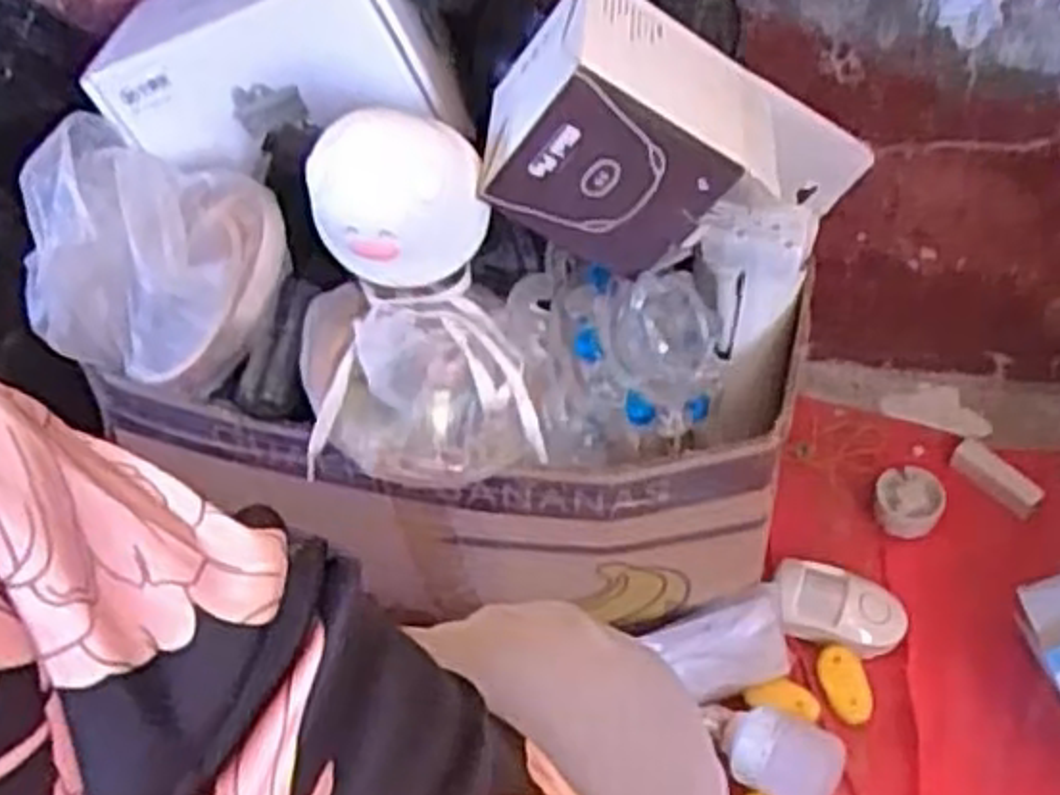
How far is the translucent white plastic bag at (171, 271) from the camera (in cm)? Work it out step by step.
Opposite edges: (20, 174), (284, 278)
True size: about 16.2 cm
Apparent size = sqrt((284 - 20)^2 + (278 - 174)^2) = 284 px
Focal length: about 1160 px
Distance = focal length * true size / apparent size = 1160 * 16.2 / 284 = 66.2 cm
